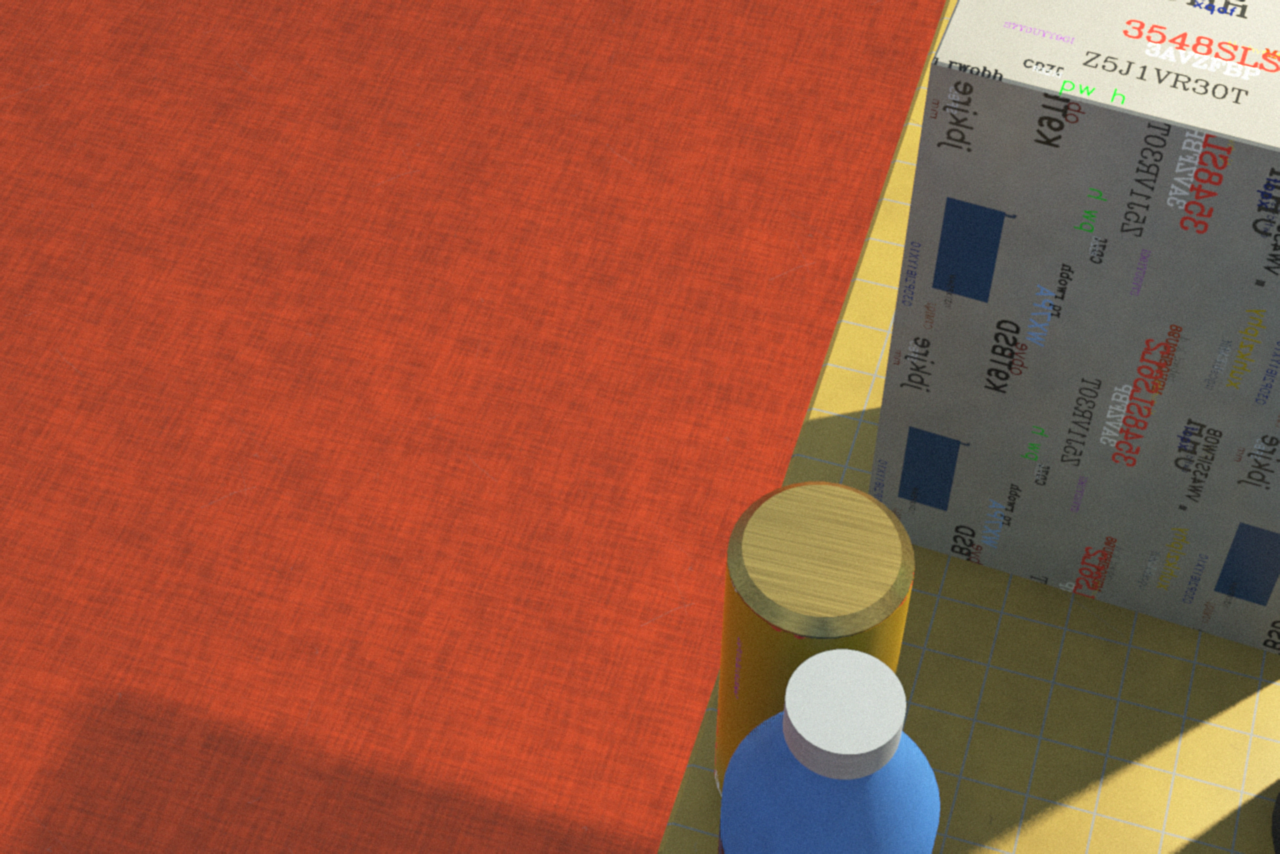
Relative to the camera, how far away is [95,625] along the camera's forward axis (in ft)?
5.774

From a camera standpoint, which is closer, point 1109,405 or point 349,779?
point 1109,405

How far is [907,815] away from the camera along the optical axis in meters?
0.567

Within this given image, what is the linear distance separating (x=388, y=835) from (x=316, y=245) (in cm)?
60.5

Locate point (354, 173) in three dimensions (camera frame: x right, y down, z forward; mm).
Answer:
(-269, -239, 2064)

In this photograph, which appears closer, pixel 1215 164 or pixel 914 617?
pixel 1215 164

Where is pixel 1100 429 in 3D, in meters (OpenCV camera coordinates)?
(0.146, 0.001, 0.694)

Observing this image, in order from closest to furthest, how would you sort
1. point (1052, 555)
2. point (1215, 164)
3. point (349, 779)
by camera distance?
point (1215, 164)
point (1052, 555)
point (349, 779)

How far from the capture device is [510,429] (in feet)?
6.170

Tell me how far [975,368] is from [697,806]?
0.554 feet

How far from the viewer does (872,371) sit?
827 mm

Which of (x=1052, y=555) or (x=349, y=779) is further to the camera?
(x=349, y=779)

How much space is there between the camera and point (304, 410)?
189.3 cm

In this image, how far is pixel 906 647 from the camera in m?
0.753

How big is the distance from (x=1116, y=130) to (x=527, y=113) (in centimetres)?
155.0

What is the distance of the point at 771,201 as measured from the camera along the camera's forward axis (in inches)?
80.44

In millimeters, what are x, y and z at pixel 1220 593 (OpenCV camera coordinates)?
(195, 56, 736)

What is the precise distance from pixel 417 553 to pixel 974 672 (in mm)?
1097

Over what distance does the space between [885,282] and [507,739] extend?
0.917 m

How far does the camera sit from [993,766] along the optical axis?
72.5cm

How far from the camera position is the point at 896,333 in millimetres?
694

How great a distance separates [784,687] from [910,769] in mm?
68

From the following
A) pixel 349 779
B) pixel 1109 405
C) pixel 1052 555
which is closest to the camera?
pixel 1109 405
